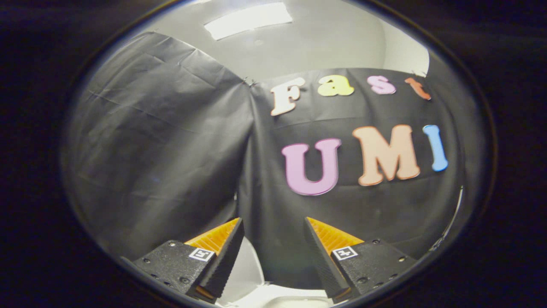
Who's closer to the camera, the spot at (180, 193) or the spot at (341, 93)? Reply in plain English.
The spot at (180, 193) and the spot at (341, 93) differ in depth, and the closer of them is the spot at (180, 193).
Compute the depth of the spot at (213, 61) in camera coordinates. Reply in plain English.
The distance between the camera and the spot at (213, 61) comes out to 82.8 centimetres.
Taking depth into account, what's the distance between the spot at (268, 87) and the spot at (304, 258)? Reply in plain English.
The direct distance between the spot at (268, 87) and the spot at (304, 258) works out to 142.7 centimetres.
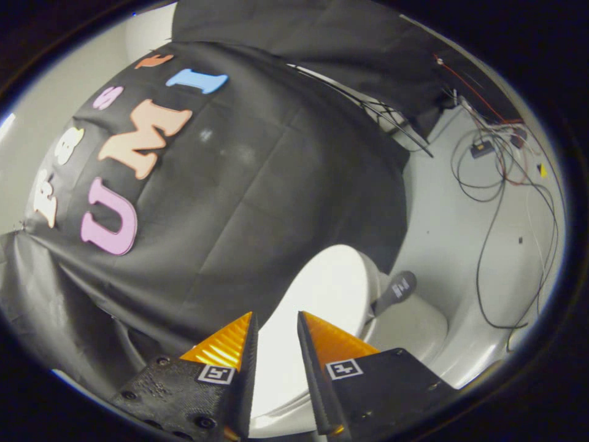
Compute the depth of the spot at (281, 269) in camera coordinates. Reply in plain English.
The distance between the camera and the spot at (281, 269) comes out to 59.6 centimetres.
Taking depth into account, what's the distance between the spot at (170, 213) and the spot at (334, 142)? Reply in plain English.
The direct distance between the spot at (170, 213) and the spot at (334, 142) works out to 61.5 centimetres.
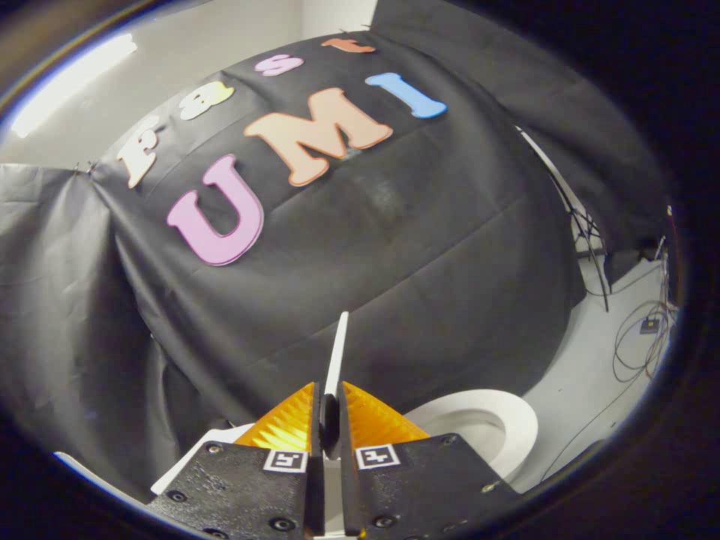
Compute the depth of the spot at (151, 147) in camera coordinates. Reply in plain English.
The distance between the camera and the spot at (151, 147) comes out to 58.3 centimetres.
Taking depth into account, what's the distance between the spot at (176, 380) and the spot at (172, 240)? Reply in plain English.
The direct distance between the spot at (176, 380) and the spot at (172, 240) works out to 48.0 centimetres.
